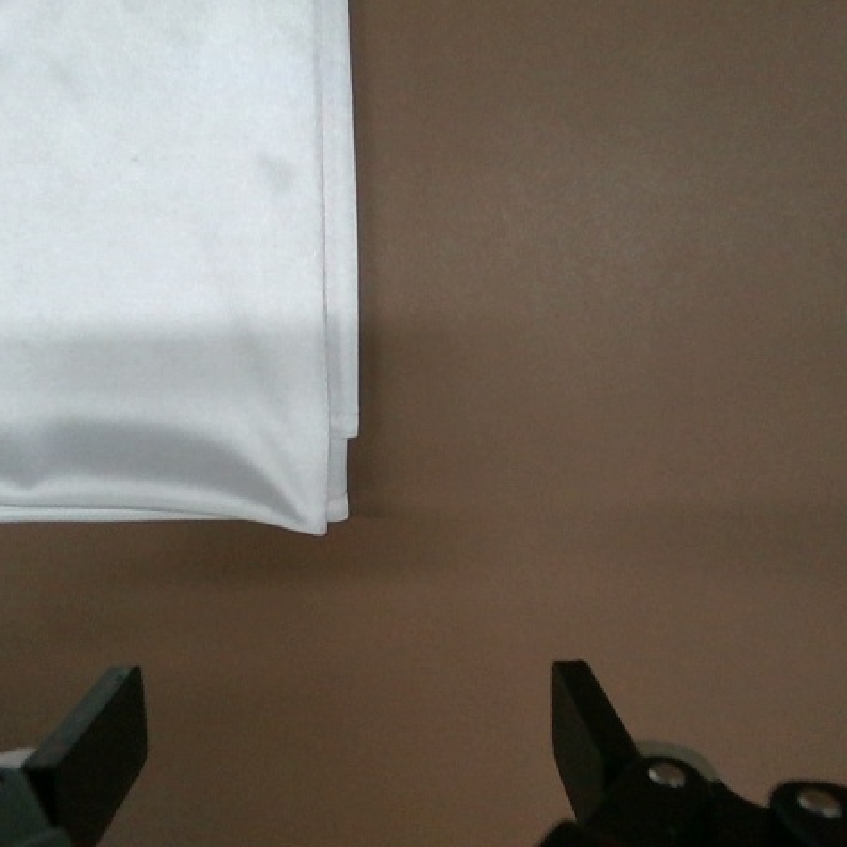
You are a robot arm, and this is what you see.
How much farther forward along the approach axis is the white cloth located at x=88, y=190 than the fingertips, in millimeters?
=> 144
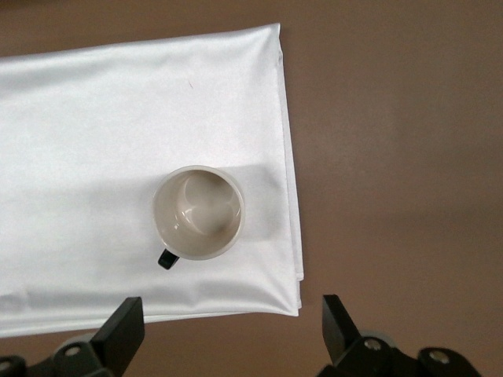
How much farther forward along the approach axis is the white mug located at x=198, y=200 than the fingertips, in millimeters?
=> 223
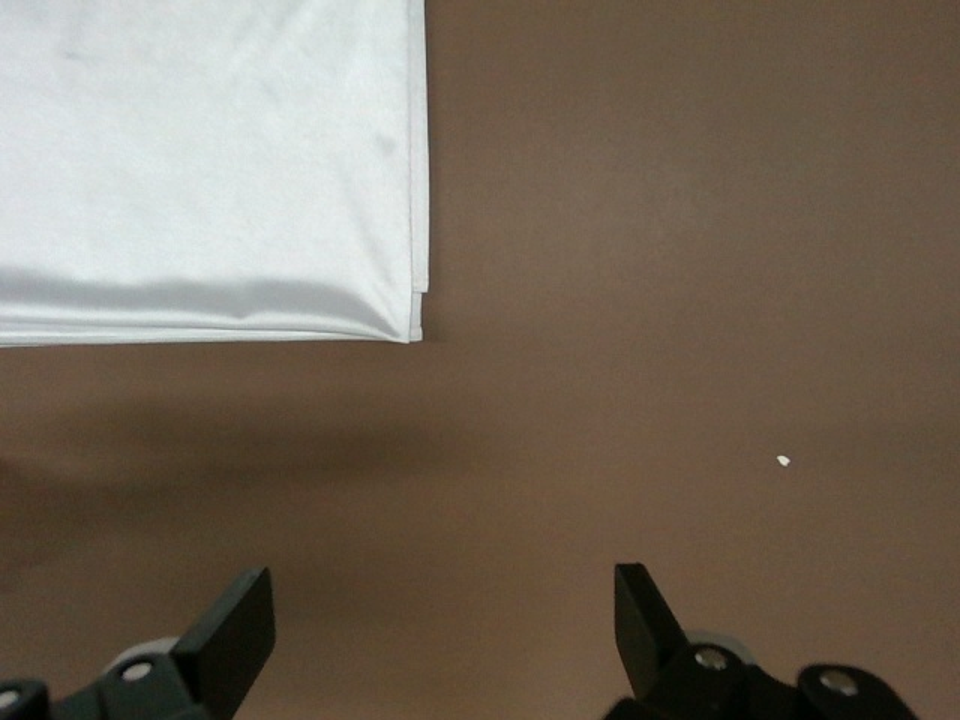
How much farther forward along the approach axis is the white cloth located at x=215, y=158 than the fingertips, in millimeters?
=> 301
